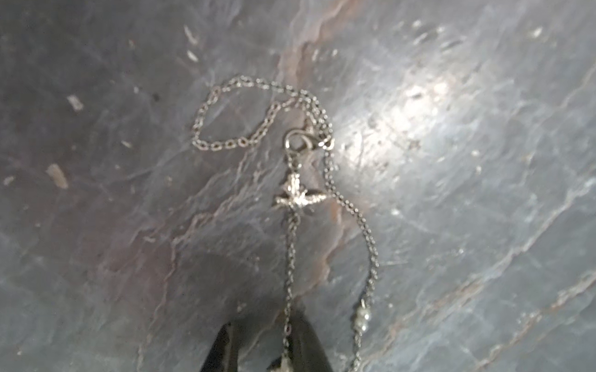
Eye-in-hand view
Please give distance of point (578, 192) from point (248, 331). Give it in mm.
97
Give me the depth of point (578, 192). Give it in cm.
9.0
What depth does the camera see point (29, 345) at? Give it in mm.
89
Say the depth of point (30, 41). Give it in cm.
6.1
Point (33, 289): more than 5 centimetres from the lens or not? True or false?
True
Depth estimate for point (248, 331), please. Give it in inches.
3.8
